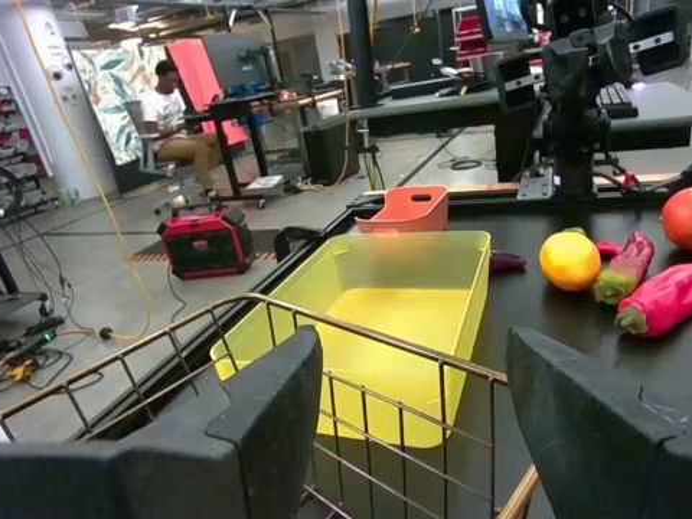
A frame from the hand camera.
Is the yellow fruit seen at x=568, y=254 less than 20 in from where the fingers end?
Yes
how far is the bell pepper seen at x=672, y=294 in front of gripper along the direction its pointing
26.7 cm
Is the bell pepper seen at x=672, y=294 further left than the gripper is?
No
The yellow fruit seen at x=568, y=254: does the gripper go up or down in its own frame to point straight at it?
Down
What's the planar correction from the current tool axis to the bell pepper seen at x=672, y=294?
24.5 cm right and 10.4 cm down
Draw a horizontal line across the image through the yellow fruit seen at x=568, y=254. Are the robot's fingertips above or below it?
Below
